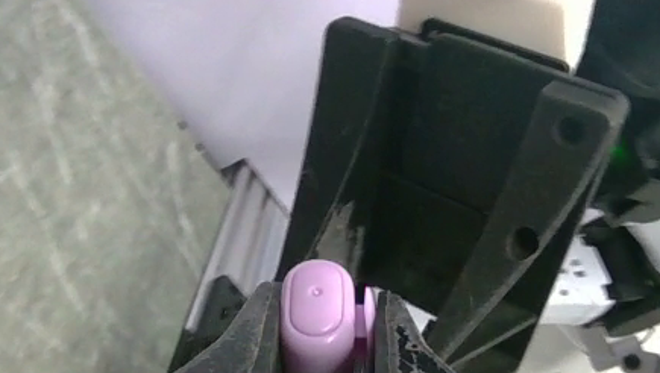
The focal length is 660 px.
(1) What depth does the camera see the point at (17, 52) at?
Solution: 503 mm
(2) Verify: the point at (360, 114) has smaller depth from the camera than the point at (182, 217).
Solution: Yes
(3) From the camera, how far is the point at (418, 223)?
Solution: 223 mm
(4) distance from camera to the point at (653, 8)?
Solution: 229 mm
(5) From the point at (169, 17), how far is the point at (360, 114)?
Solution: 531 mm
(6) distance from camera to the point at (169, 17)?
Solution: 679 mm
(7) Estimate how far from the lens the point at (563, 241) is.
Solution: 193 mm
